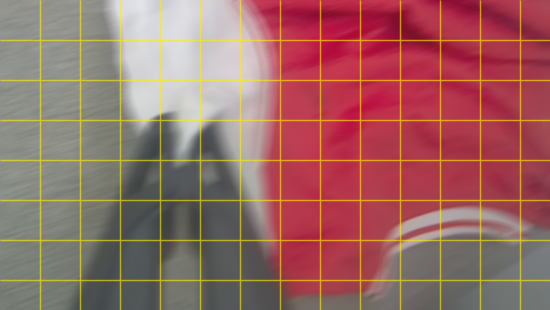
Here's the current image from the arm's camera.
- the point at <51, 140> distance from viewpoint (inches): 6.9
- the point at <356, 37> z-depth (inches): 10.7
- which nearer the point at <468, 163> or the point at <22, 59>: point at <22, 59>
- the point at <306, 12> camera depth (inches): 10.1
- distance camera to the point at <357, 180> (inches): 9.4
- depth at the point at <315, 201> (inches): 8.9
